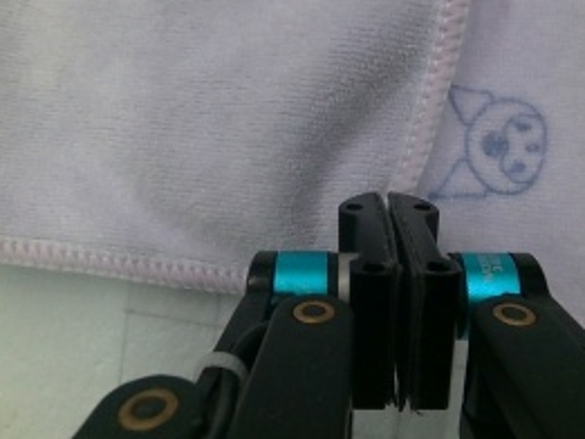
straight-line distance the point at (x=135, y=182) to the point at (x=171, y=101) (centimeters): 2.1
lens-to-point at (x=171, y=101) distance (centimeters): 11.9
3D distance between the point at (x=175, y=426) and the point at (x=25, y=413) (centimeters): 10.5
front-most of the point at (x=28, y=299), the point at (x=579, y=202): point at (x=579, y=202)
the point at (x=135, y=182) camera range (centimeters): 11.5
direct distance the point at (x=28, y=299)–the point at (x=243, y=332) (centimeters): 8.7
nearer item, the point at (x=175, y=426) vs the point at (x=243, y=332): point at (x=175, y=426)
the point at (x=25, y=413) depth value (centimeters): 13.8
